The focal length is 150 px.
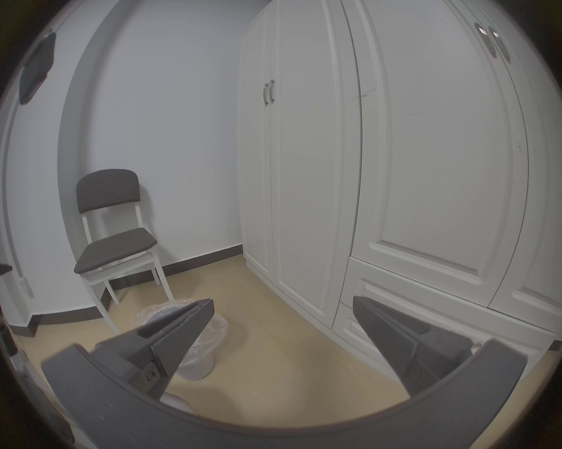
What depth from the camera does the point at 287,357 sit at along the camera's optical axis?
0.498 meters

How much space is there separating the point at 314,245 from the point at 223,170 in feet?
3.022

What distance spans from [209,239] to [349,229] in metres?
1.061

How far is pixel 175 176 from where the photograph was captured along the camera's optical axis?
871mm

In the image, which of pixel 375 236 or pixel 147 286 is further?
pixel 147 286

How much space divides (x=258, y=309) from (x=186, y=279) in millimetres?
595

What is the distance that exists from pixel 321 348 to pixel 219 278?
0.790 metres

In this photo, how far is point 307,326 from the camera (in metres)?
0.645

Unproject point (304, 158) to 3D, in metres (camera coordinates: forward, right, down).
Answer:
(0.487, 0.079, -0.225)

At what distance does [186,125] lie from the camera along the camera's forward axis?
2.683 ft

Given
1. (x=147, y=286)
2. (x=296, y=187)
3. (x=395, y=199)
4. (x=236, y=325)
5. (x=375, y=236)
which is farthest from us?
(x=147, y=286)

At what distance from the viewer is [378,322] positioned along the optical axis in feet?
0.208

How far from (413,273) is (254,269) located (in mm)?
945

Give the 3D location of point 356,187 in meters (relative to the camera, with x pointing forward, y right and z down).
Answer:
(0.367, 0.196, -0.100)

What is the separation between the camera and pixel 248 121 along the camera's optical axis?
2.345 feet

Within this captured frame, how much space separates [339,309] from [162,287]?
1102mm

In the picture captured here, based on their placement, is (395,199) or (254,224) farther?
(254,224)

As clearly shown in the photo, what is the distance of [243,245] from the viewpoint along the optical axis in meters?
1.078

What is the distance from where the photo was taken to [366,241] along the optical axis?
370 mm

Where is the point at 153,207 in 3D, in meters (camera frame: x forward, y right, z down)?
(0.825, -0.856, -0.120)

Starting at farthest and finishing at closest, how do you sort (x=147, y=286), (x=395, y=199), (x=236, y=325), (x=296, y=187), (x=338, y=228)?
1. (x=147, y=286)
2. (x=236, y=325)
3. (x=296, y=187)
4. (x=338, y=228)
5. (x=395, y=199)

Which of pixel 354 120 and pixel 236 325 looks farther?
pixel 236 325

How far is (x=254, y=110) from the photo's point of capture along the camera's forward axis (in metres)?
0.654
